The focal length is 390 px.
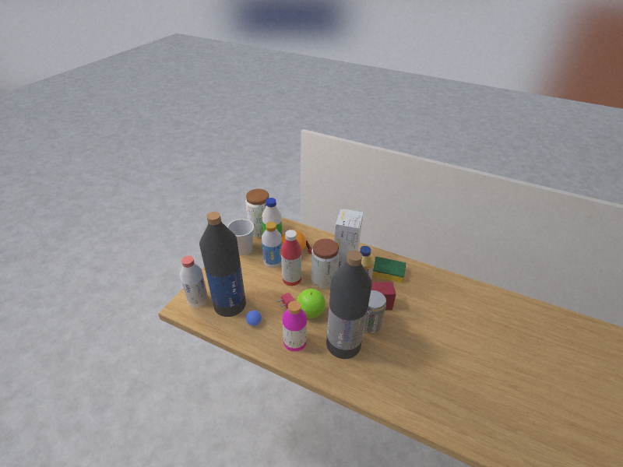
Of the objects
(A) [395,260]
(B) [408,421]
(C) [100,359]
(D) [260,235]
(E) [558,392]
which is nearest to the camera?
(B) [408,421]

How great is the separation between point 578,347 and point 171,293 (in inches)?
75.62

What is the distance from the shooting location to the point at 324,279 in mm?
1094

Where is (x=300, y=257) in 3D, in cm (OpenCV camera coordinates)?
(-3.1, 6.6, 107.9)

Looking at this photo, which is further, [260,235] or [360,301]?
[260,235]

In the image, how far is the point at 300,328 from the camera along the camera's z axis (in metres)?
0.916

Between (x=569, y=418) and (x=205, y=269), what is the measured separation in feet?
2.911

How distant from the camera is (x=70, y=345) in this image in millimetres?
1955

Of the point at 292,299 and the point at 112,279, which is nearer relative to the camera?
the point at 292,299

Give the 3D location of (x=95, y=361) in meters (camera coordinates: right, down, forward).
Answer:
(-1.047, 0.620, 1.893)

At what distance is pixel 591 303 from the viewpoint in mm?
1438

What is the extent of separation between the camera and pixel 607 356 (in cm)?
97.7

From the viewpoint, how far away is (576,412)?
868mm

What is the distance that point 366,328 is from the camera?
1.000m

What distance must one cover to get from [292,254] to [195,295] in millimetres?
279

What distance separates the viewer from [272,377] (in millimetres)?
1848

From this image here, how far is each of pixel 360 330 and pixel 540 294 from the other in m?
0.983

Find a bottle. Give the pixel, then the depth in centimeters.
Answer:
[193,282], 100.5 centimeters
